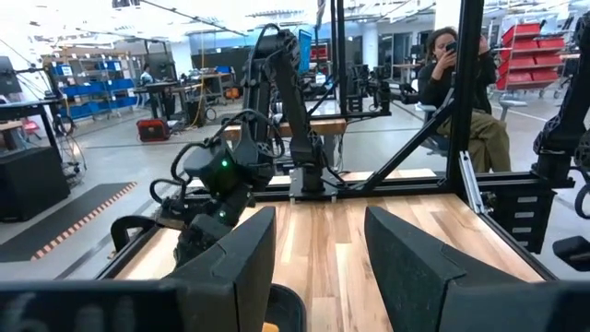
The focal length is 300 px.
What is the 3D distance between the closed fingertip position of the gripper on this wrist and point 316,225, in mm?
579

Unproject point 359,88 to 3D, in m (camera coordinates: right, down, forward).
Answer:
(0.449, -0.568, 2.131)

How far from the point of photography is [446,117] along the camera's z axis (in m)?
0.728

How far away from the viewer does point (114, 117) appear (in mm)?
5925

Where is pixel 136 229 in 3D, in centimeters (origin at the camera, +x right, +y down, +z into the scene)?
(-37.1, 14.0, 68.8)

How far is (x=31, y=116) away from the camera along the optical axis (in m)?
3.428

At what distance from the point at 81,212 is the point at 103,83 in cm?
332.6

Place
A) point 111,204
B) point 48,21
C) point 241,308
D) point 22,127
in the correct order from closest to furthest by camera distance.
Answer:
point 241,308, point 111,204, point 22,127, point 48,21

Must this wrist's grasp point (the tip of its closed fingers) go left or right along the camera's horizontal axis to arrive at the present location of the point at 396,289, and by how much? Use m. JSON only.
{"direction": "right", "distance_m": 0.017}

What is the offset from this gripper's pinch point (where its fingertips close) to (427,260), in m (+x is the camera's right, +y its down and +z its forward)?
(0.019, 0.002, -0.043)

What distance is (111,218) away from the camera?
2652 millimetres

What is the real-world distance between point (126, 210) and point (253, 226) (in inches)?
123.67

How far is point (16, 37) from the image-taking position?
4211 mm

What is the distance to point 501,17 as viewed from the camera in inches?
186.90

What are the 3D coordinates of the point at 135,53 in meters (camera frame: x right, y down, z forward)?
(-2.964, -2.114, 5.416)

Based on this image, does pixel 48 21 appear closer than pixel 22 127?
No

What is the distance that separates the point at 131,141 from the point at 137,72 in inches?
51.89

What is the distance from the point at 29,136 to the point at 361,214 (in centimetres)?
445.2

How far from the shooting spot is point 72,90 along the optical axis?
4.796 m

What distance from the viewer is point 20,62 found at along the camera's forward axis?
152.01 inches

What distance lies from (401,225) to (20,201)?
367.2 cm

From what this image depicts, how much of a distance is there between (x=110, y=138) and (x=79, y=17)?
2.043 m

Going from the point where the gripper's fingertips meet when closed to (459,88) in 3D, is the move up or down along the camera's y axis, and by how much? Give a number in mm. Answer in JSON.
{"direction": "up", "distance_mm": 207}

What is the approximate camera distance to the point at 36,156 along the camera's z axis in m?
2.901

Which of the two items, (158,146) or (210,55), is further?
(210,55)

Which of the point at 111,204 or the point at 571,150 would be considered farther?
the point at 111,204

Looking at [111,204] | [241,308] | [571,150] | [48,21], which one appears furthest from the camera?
[48,21]
